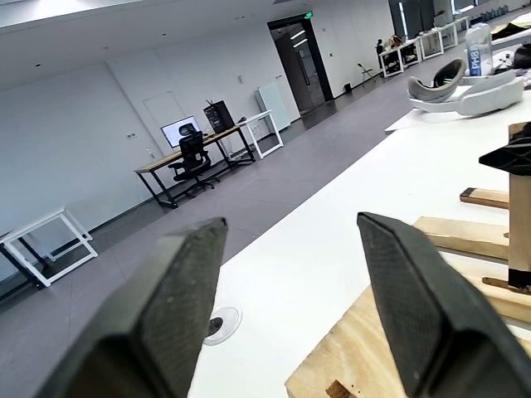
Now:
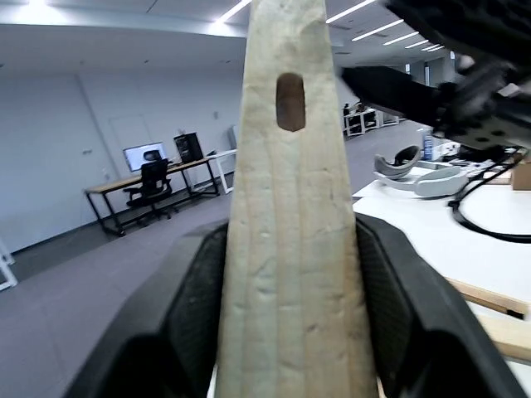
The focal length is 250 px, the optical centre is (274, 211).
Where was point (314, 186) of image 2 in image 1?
moved
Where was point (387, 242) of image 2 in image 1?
on the gripper
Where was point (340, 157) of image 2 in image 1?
moved
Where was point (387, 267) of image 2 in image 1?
on the gripper
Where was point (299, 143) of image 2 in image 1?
moved
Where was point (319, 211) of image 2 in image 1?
moved
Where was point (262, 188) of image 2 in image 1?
moved
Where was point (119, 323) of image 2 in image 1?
on the gripper
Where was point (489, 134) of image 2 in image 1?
out of view
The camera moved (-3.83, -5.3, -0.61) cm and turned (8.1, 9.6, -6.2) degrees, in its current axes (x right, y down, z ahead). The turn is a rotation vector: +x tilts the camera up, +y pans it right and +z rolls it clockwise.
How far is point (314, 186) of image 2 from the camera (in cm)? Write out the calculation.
Match in image 1: it moved, so can't triangulate
Depth by eye ≈ 8.2 cm
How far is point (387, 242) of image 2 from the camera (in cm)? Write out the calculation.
Match in image 1: it moves with the camera, so can't triangulate
Depth by eye ≈ 6.6 cm
